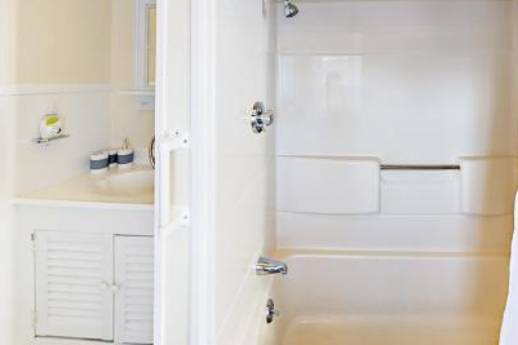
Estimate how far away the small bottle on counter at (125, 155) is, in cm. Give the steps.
Edges: (125, 138), (125, 169)
Physical size ≈ 15.2 cm
Apparent size = 169 − 138 = 31 px
Focal length ≈ 440 px
Distance from the camera = focal length × physical size ÷ apparent size = 440 × 15.2 ÷ 31 = 215.7 cm
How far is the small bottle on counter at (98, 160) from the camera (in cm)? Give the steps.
Edges: (99, 151), (99, 173)
Physical size ≈ 10.0 cm
Apparent size = 173 − 151 = 22 px
Distance from the camera = focal length × physical size ÷ apparent size = 440 × 10.0 ÷ 22 = 200.0 cm
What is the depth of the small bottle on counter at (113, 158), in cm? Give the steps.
Edges: (112, 148), (112, 167)
Physical size ≈ 9.3 cm
Apparent size = 167 − 148 = 19 px
Distance from the camera = focal length × physical size ÷ apparent size = 440 × 9.3 ÷ 19 = 215.4 cm
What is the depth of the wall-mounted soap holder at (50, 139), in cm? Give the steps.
Edges: (32, 142), (68, 137)
Physical size ≈ 14.1 cm
Apparent size = √((68 − 32)² + (142 − 137)²) = 36 px
Distance from the camera = focal length × physical size ÷ apparent size = 440 × 14.1 ÷ 36 = 172.3 cm
